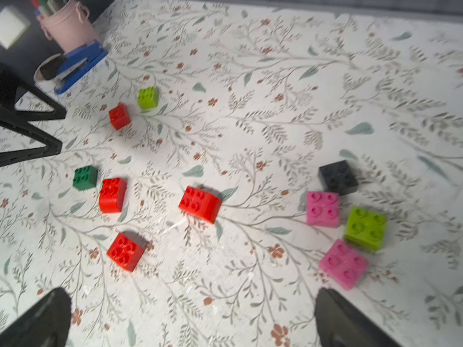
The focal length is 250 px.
### Which side should I shove the lime green brick at (x=366, y=221) from, left or right, so it slides out of the frame across the more distant side edge?
1: right 2: left
1

### To keep a napkin apart from the lime green brick at (x=366, y=221), which side of the photo, right or left, should it be placed on?
1: left 2: right
1

